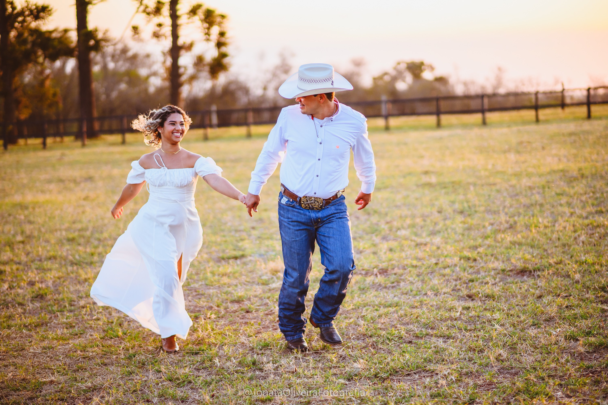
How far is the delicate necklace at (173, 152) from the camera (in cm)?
883.0
